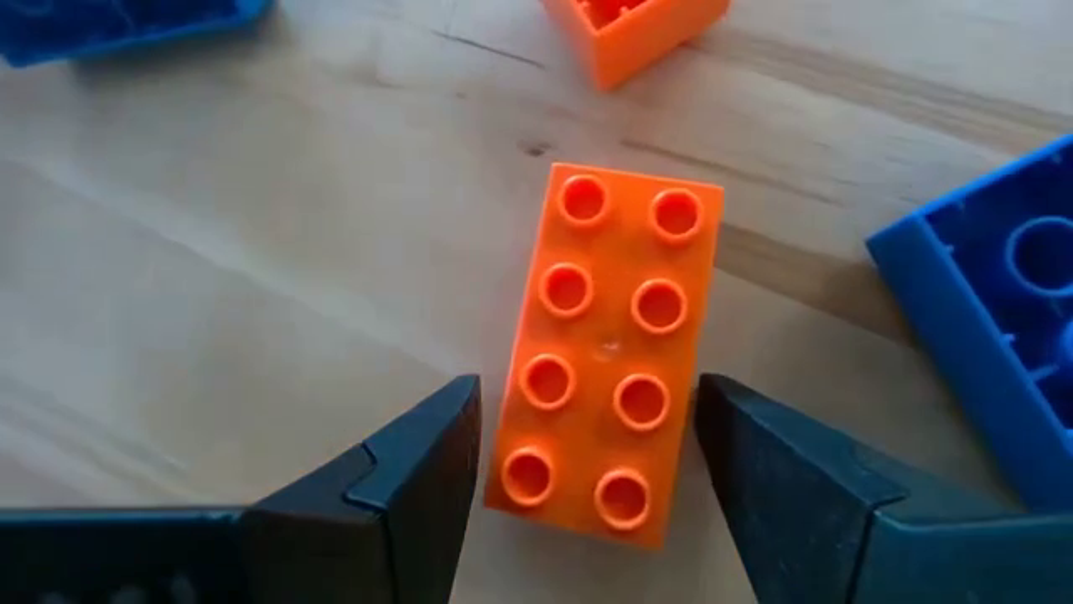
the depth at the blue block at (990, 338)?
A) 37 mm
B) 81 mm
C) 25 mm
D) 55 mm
B
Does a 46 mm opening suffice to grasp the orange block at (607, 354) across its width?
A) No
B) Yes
B
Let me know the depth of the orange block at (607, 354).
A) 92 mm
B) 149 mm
A
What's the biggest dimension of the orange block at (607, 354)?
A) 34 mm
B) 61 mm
B
